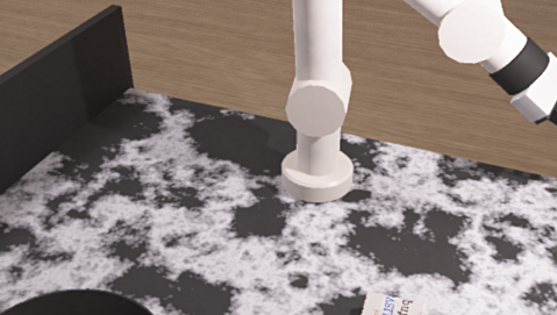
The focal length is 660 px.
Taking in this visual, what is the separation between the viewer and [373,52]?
286.4 cm

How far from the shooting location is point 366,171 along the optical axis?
104.8 cm

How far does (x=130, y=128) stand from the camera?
45.56 inches

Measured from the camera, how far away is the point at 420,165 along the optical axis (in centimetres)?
106.0

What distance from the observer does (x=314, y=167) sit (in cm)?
97.2

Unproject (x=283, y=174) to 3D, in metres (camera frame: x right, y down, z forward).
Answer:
(0.007, 0.026, 0.999)

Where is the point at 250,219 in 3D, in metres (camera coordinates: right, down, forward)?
(-0.040, 0.089, 0.954)

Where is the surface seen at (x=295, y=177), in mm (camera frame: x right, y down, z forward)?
(26, 29, 978)

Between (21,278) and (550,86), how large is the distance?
0.74 meters

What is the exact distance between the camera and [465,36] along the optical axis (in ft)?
2.79

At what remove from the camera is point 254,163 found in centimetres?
106.8

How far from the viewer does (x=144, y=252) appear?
0.90 m

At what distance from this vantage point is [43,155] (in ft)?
3.54
